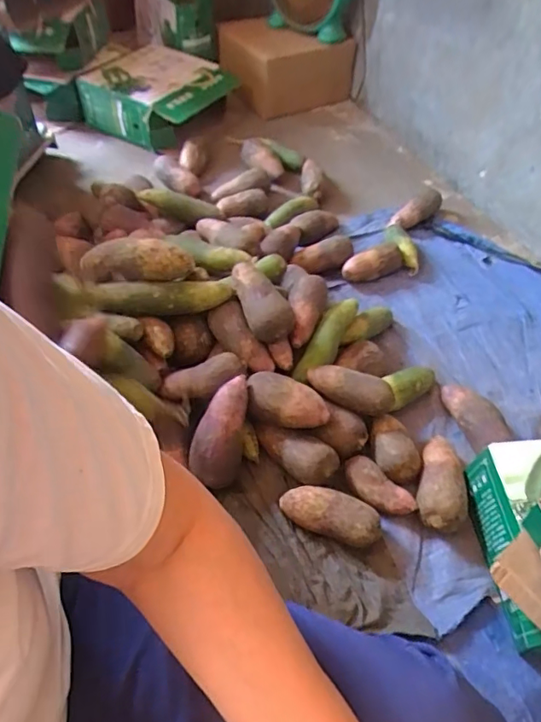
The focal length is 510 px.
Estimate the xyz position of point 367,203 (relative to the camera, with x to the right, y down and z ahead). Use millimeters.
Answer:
(292, -474, 1537)

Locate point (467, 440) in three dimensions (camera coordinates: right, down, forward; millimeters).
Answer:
(363, 147, 940)

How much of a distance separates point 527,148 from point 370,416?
767 mm

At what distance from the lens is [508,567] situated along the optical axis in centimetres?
67.0

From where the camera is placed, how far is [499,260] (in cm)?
121.5

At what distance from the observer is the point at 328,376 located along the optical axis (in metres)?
0.869

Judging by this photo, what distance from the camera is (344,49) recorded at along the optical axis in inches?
60.14

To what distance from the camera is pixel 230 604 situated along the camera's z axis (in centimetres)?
28.4

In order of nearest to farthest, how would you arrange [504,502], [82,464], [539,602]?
[82,464] < [539,602] < [504,502]

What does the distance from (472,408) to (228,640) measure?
741 mm

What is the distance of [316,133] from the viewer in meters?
1.588

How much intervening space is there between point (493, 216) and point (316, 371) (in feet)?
2.578

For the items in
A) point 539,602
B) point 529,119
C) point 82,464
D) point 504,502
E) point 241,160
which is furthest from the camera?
point 241,160

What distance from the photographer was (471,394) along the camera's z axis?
0.927m

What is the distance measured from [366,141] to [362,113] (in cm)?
16.5

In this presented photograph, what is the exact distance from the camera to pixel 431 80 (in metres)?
1.305

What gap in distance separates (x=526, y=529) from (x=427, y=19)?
4.176 feet

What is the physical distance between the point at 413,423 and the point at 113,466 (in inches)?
31.83

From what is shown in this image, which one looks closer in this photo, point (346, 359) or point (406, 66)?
point (346, 359)

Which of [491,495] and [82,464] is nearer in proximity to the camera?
[82,464]

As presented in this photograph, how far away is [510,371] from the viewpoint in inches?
40.74

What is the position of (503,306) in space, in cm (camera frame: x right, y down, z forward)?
(52.5, -12.2, 115.1)

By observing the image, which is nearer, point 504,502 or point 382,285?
point 504,502
